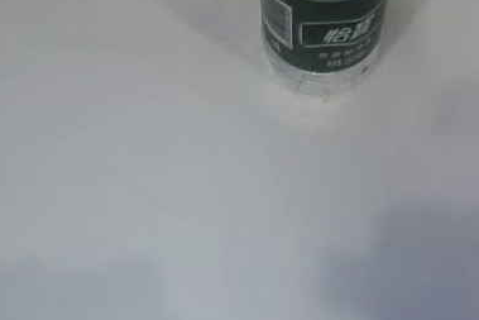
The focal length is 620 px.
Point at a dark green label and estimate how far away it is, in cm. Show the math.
Location: (320, 37)
Opposite edges: (263, 19), (380, 26)
Size in the image = √((380 - 263)² + (26 - 19)²) = 117 px
True size ≈ 5.4 cm
Depth = focal length · true size / size in the image = 620 · 5.4 / 117 = 28.6 cm
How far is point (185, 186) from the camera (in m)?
0.315
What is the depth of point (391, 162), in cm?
32.0
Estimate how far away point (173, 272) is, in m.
0.302
